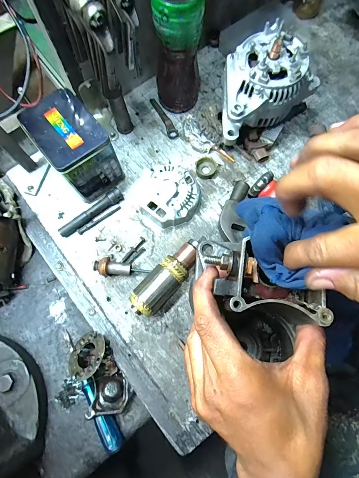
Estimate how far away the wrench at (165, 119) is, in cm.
55.3
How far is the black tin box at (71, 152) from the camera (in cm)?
46.6
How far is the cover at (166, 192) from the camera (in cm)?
49.3
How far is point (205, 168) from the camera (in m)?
0.511
